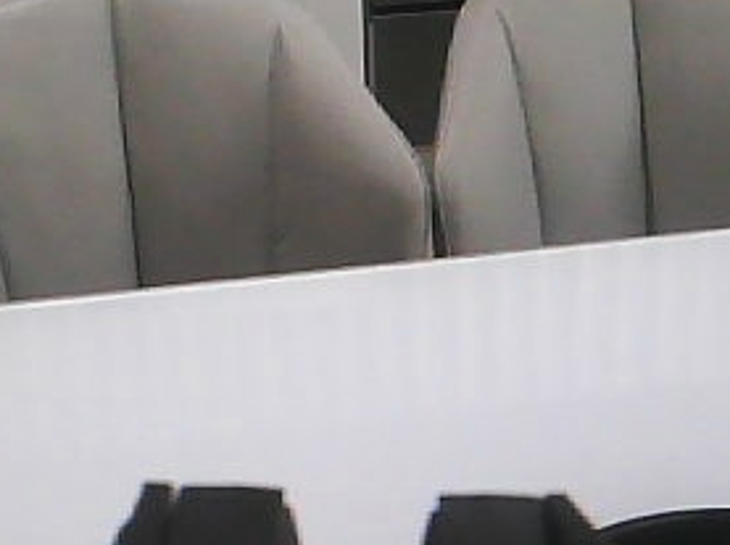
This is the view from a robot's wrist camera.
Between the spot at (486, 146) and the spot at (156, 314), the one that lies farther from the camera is the spot at (486, 146).
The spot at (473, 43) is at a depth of one thousand two hundred twenty-six millimetres.
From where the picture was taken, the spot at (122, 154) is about one thousand two hundred millimetres away.
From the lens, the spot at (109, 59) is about one thousand one hundred ninety-three millimetres away.
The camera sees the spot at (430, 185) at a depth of one thousand one hundred fifty millimetres.
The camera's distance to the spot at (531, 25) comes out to one thousand two hundred forty-six millimetres.
